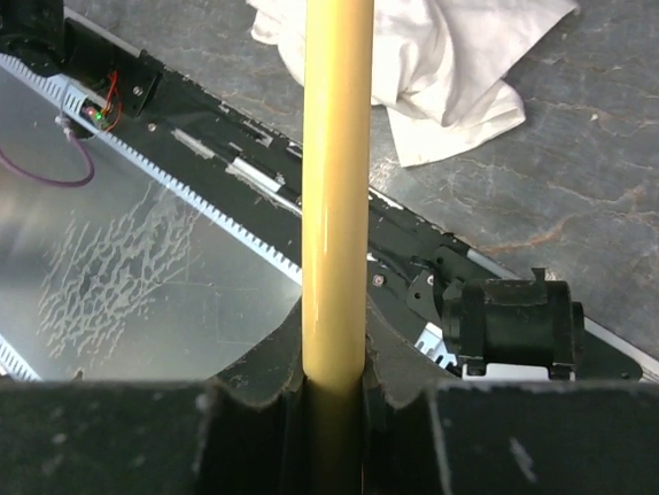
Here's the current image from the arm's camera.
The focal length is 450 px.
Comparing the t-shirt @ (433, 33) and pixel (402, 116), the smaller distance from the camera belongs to the t-shirt @ (433, 33).
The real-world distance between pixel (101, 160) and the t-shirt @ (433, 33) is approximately 46.3 cm.
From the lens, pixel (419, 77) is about 37.2 cm away.
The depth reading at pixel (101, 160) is 60.6 cm.
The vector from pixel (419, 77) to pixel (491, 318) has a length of 20.9 cm.
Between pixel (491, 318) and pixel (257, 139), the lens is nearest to pixel (491, 318).
